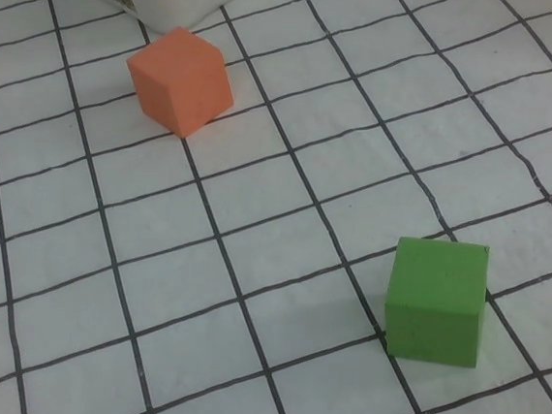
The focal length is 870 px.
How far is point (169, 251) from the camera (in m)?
0.400
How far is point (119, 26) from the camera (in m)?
0.526
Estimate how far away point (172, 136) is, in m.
0.453
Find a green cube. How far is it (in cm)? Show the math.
Pixel: (435, 302)
Edge pixels: (427, 361), (444, 240)
Apparent span = sqrt((444 - 427)^2 + (361 - 240)^2) = 122 px
Physical span: about 4.8 cm
Distance from the camera = focal length * physical span / apparent span = 870 * 4.8 / 122 = 34.2 cm
